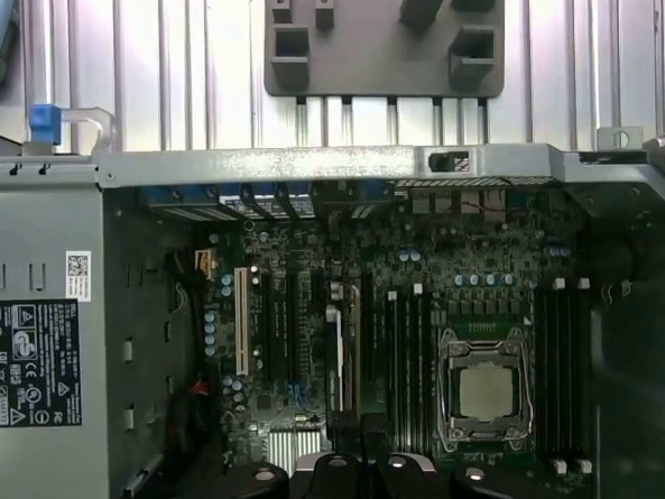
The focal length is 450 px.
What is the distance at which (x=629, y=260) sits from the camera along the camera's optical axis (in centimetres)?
32.0

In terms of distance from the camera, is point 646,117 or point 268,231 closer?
point 268,231

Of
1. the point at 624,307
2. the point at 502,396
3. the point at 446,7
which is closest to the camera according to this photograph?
the point at 624,307

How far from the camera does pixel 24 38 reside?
0.390m

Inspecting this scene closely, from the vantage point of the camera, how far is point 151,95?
1.278ft

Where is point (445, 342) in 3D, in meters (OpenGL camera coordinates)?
(0.094, -0.077, -0.366)

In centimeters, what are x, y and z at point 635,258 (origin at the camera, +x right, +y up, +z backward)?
(21.5, -0.6, -31.4)

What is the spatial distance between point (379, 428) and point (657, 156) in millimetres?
209

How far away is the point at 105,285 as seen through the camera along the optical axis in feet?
0.731

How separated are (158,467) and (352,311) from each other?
179 mm

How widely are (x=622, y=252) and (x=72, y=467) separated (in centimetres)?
37.8

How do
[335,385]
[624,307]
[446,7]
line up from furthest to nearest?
1. [446,7]
2. [624,307]
3. [335,385]

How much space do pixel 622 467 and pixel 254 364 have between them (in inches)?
11.64

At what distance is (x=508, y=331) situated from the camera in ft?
1.203

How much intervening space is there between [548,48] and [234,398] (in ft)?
1.333

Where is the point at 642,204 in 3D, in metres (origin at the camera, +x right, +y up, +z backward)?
(0.187, 0.027, -0.267)

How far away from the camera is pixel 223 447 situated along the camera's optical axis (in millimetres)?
361

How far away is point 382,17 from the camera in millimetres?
387

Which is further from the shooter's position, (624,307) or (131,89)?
(131,89)

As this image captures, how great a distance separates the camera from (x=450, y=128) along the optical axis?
39.2 centimetres

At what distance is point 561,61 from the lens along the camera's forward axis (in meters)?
0.395

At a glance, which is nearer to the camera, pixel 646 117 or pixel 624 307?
pixel 624 307

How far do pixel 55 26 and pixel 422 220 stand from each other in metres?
0.361
